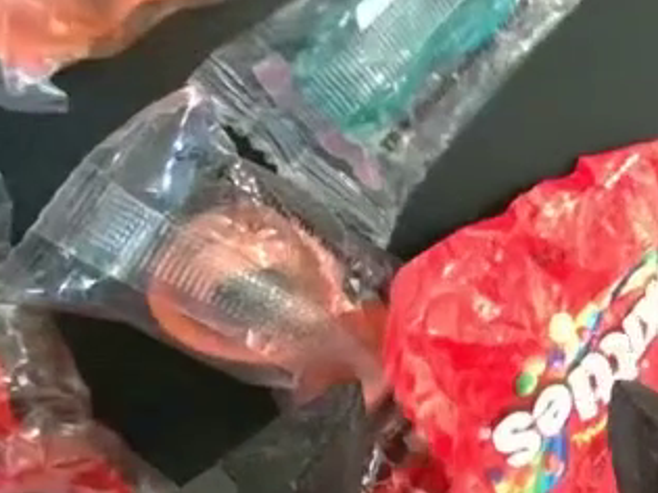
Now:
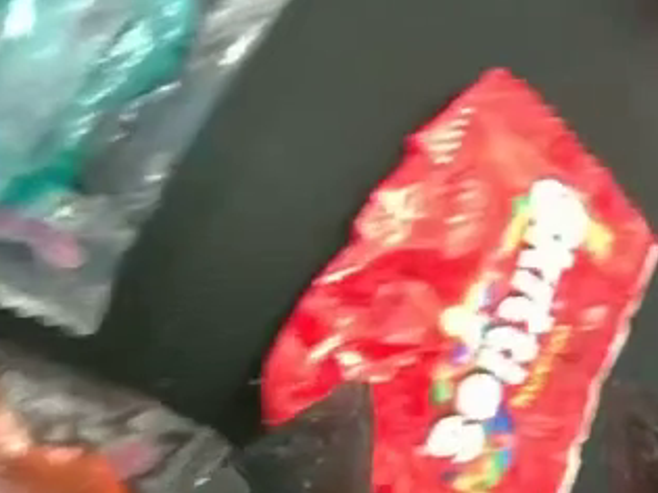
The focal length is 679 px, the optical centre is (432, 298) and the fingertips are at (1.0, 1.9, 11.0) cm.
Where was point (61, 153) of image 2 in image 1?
[393, 97]
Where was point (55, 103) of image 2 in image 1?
[402, 54]
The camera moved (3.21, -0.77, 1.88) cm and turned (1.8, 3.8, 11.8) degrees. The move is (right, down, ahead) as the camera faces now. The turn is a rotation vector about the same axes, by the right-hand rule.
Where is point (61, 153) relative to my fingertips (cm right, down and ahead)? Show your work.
Same point in image 1: (393, 97)
Lens distortion: small
Without the rotation = (393, 97) rotated by (-1.8, -3.8, -11.8) degrees = (310, 135)
Shift in x = 310 - 61 = 249 px
Pixels from centre = 310 - 432 = -122 px
Depth = (focal length × move right - pixels from centre × move ahead) / shift = (679 × 3.21 - (-122) × 1.88) / 249 = (2179.59 - (-229.36)) / 249 = 2408.95 / 249 = 9.7 cm
Right of the camera = (x - centre x) × depth / focal length = (61 - 432) × 9.7 / 679 = -5.3 cm
Down from the camera = (y - centre y) × depth / focal length = (153 - 298) × 9.7 / 679 = -2.1 cm
Offset = (right, down, depth) - fingertips = (-5.3, -2.1, 9.7) - (1.0, 1.9, 11.0) = (-6.3, -4.0, -1.3) cm
Between the fingers? no
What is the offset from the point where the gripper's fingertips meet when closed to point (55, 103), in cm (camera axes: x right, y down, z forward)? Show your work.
Same point in image 1: (402, 54)
Lens distortion: small
Without the rotation = (402, 54) rotated by (-1.8, -3.8, -11.8) degrees = (310, 92)
Shift in x = 310 - 55 = 255 px
Pixels from centre = 310 - 432 = -122 px
Depth = (focal length × move right - pixels from centre × move ahead) / shift = (679 × 3.21 - (-122) × 1.88) / 255 = (2179.59 - (-229.36)) / 255 = 2408.95 / 255 = 9.4 cm
Right of the camera = (x - centre x) × depth / focal length = (55 - 432) × 9.4 / 679 = -5.2 cm
Down from the camera = (y - centre y) × depth / focal length = (103 - 298) × 9.4 / 679 = -2.7 cm
Offset = (right, down, depth) - fingertips = (-5.2, -2.7, 9.4) - (1.0, 1.9, 11.0) = (-6.2, -4.6, -1.6) cm
Between the fingers? no
